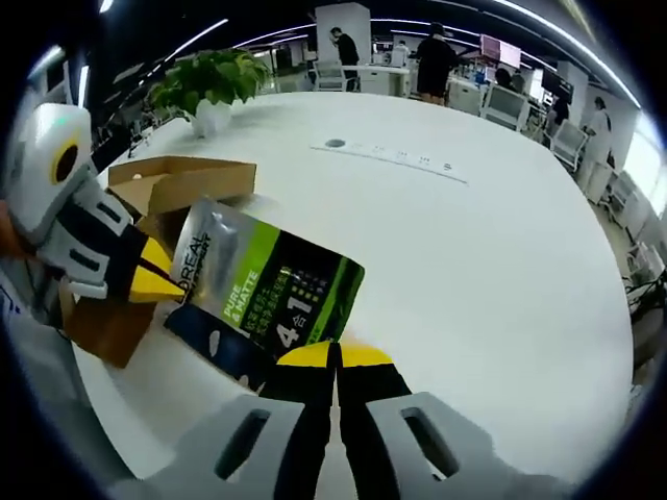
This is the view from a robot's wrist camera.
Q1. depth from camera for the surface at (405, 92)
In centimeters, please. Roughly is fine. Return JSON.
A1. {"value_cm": 226}

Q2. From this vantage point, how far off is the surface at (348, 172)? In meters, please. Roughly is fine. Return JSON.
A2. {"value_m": 0.32}

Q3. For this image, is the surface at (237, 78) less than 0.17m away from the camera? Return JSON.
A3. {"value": false}

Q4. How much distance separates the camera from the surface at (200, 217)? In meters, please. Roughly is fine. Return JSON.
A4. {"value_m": 0.15}

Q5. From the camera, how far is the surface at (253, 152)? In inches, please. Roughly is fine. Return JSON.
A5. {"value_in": 16}

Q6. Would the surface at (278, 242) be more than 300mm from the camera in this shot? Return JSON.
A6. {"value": false}

